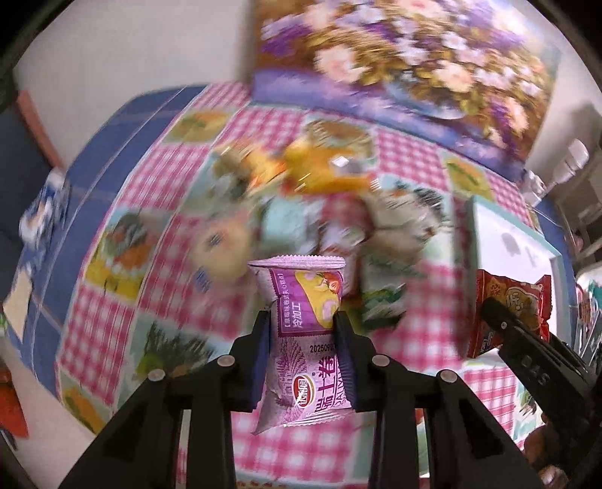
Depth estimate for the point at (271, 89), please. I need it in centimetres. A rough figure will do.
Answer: 33
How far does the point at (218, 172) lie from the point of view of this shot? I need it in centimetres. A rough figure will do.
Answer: 28
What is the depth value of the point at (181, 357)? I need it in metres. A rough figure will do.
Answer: 0.19
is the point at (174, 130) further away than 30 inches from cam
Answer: No
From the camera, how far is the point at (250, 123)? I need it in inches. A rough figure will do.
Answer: 13
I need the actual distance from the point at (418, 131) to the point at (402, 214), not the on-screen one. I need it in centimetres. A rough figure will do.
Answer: 23
